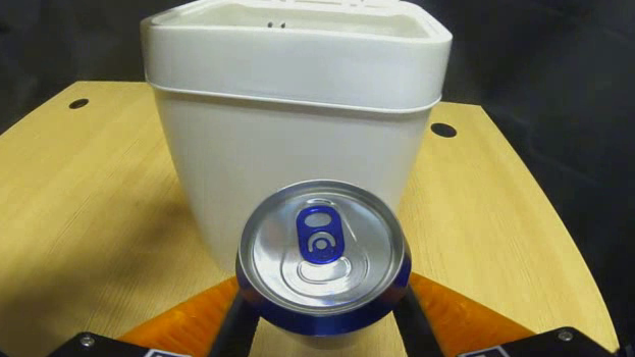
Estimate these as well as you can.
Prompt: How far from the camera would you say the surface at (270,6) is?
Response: 0.298 m

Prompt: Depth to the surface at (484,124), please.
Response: 0.621 m

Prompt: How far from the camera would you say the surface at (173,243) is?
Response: 0.364 m

